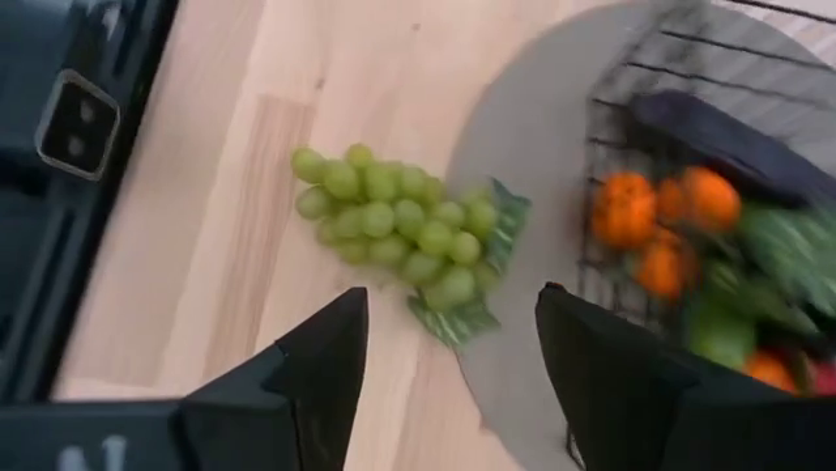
Q1. Estimate the distance from the fingertips to the grapes seen at column 387, row 224.
A1. approx 11.4 cm

